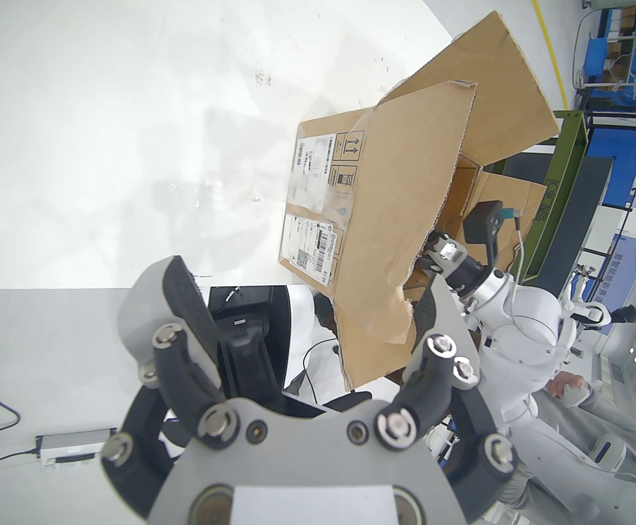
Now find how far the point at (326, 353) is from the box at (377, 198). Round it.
159 centimetres
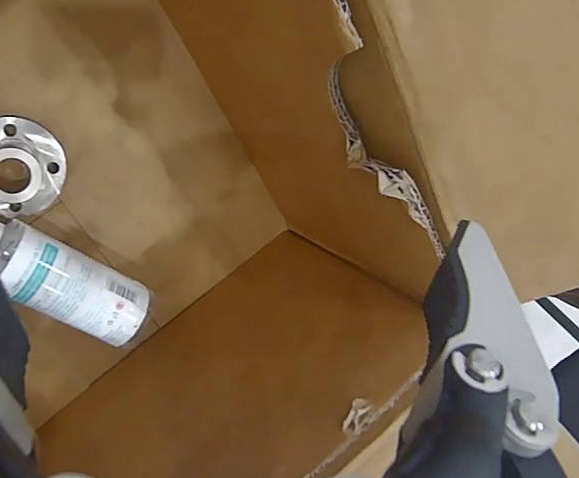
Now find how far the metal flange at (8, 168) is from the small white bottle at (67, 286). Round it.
7 centimetres
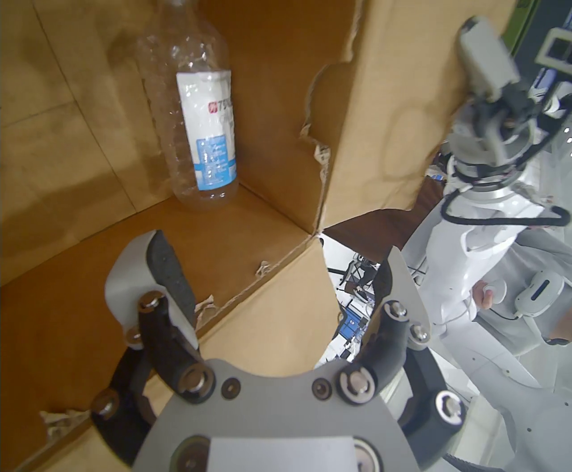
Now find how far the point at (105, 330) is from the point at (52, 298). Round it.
6 centimetres
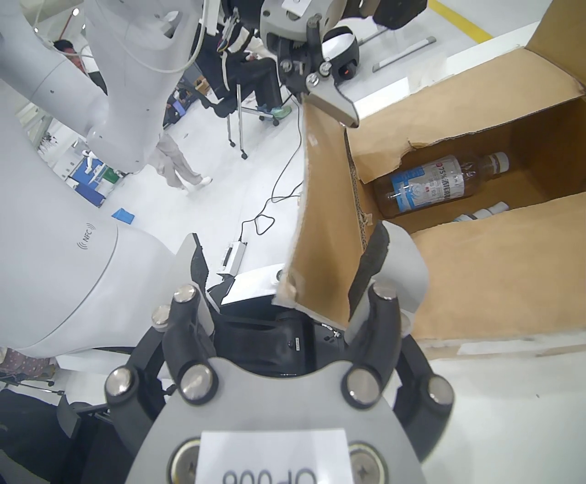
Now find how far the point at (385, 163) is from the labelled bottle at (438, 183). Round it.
11 centimetres
